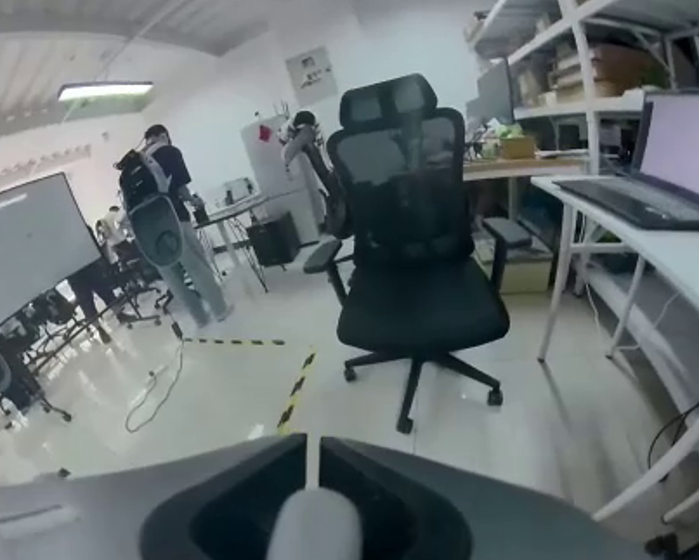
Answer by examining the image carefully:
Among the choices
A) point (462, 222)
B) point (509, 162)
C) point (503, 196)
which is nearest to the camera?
point (462, 222)

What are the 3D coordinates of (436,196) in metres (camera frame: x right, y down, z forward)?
(0.331, -0.318, 0.983)

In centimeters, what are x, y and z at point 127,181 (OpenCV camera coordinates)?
(-139.4, -68.4, 130.5)

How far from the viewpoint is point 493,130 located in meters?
1.461

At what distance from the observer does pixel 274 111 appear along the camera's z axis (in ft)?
9.502

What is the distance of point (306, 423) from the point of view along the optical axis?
0.993 meters

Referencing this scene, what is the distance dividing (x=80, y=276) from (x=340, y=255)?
9.416 feet

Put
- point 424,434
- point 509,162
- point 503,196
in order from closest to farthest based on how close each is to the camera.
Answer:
1. point 424,434
2. point 509,162
3. point 503,196

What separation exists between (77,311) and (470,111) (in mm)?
5666

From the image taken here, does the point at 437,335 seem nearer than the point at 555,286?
Yes

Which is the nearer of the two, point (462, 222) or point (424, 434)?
point (424, 434)

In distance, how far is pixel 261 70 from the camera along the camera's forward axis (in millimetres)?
2696

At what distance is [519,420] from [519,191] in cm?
210.7

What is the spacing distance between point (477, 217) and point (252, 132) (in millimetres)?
2578

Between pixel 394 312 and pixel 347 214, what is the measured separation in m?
1.148

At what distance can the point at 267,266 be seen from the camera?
2.885 metres

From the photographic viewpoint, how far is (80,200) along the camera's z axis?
3.783 meters

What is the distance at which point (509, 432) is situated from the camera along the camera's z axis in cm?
79.1

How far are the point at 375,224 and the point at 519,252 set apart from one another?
3.166 ft

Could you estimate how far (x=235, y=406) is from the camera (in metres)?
1.129

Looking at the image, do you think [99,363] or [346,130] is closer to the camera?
[346,130]

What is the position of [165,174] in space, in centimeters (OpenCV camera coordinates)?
(-126.4, -78.5, 153.9)

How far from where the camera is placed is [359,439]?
0.893m
